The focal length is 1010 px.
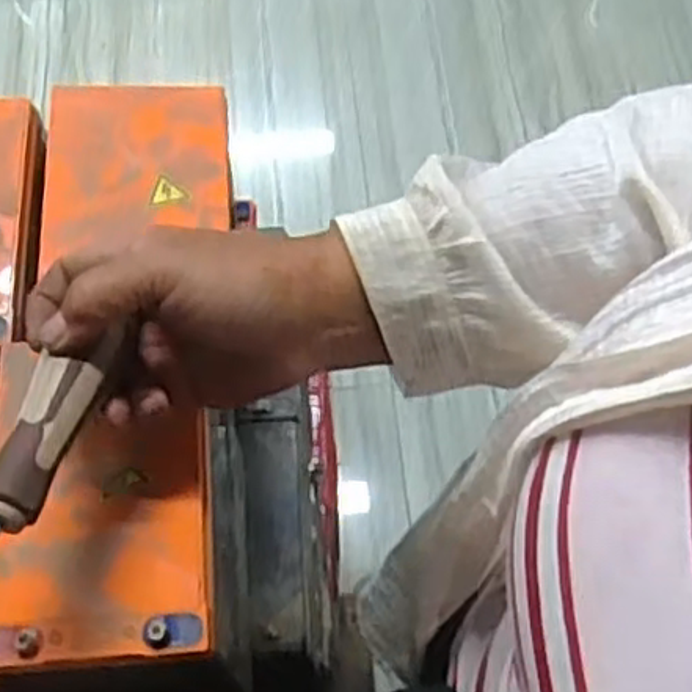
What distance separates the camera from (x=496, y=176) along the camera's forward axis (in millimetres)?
416

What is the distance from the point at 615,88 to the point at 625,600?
1.930 m

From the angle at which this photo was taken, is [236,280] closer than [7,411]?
Yes

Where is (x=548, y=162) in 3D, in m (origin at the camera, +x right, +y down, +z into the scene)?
(0.081, -0.074, 0.408)

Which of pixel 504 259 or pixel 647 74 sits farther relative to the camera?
pixel 647 74

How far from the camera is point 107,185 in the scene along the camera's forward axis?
1.707 feet

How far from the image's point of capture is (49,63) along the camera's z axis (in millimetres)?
1707

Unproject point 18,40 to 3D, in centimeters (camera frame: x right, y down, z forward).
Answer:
(-56.5, -52.8, 169.0)

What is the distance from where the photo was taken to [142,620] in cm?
43.4

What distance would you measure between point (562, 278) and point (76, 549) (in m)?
0.237

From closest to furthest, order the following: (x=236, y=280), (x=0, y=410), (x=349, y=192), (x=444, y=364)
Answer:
1. (x=236, y=280)
2. (x=444, y=364)
3. (x=0, y=410)
4. (x=349, y=192)

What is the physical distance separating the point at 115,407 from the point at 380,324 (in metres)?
0.114

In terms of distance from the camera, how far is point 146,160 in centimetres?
53.8

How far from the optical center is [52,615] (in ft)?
1.420

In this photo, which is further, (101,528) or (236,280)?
(101,528)

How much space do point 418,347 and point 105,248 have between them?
20.3 centimetres

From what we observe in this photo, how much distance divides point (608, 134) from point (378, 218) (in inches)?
3.81

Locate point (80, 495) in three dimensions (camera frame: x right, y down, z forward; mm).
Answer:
(-118, 66, 447)

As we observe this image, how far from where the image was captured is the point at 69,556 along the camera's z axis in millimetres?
440

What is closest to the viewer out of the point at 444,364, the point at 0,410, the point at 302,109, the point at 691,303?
the point at 691,303

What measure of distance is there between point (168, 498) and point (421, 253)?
164 millimetres

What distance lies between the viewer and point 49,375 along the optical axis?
39.5cm

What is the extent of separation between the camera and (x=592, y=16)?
2.000 meters
